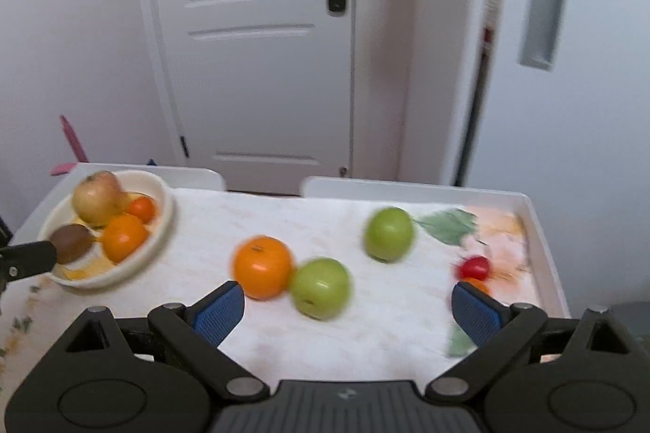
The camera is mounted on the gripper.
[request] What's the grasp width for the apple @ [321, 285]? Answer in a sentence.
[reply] For the apple @ [321, 285], the width is 51 mm.
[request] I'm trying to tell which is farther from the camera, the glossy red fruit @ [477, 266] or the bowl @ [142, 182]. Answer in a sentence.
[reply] Between the glossy red fruit @ [477, 266] and the bowl @ [142, 182], the one lying at greater depth is the bowl.
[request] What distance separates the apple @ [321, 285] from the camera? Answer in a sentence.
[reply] The estimated depth of the apple @ [321, 285] from the camera is 285 mm.
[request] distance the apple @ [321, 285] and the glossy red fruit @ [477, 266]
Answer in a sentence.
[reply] Measured point to point, the apple @ [321, 285] and the glossy red fruit @ [477, 266] are 155 mm apart.
